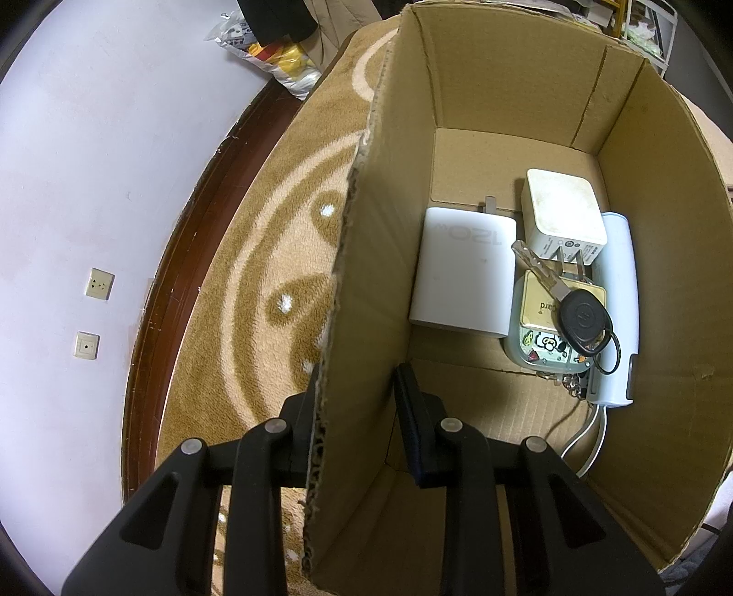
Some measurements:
farther target (the spot at pixel (x=396, y=528), the spot at pixel (x=157, y=271))	the spot at pixel (x=157, y=271)
camera-to-spot at pixel (x=316, y=146) distance	231 mm
estimated depth of the spot at pixel (x=505, y=431)	131 mm
Euclidean the spot at pixel (x=352, y=332)–the spot at pixel (x=505, y=431)	120 mm
the spot at pixel (x=214, y=323) z distance from camera	221 mm
camera-nearest of the spot at pixel (x=522, y=197) and the spot at pixel (x=352, y=332)	the spot at pixel (x=352, y=332)
